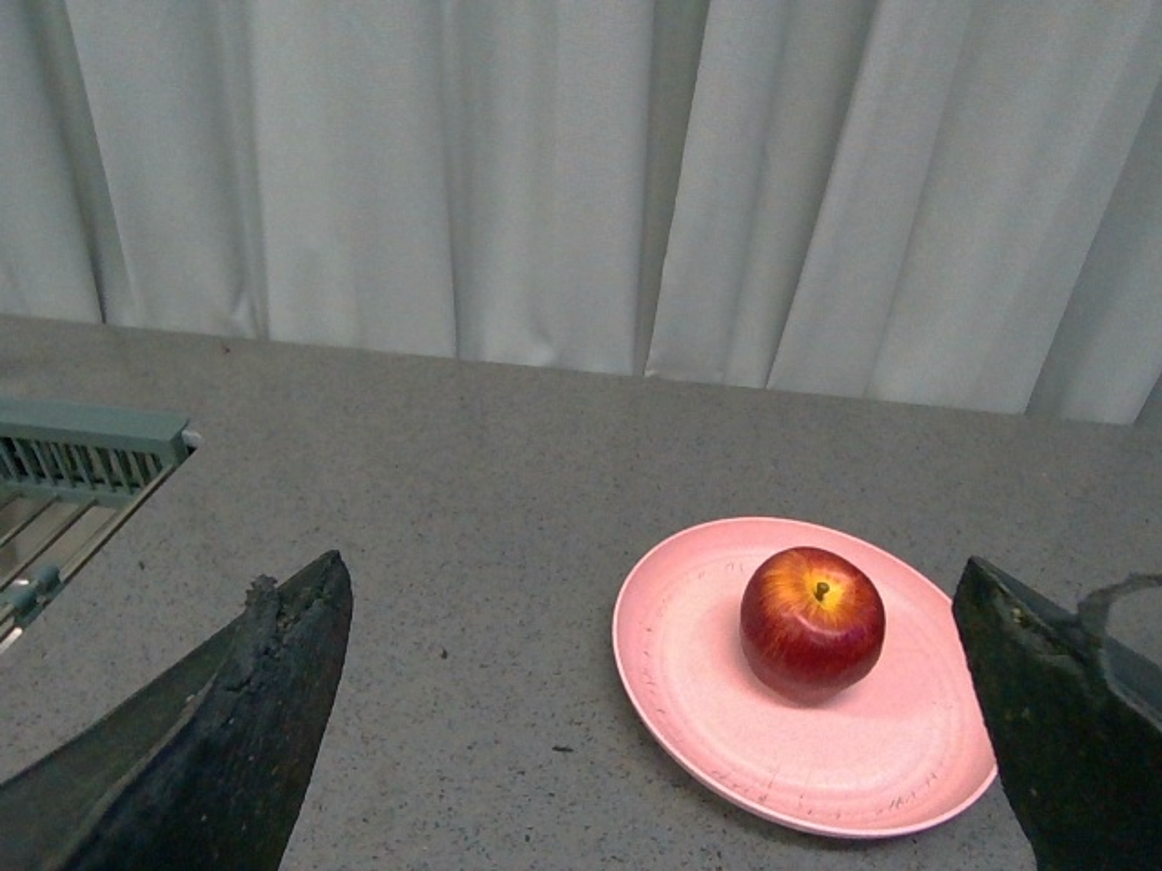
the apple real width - 78 mm
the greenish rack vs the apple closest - the apple
